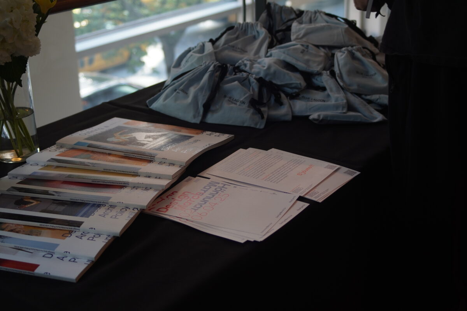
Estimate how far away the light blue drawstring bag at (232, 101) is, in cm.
138.5
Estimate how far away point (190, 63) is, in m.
1.572
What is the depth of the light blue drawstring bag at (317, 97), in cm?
141.5
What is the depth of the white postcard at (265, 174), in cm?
106.0
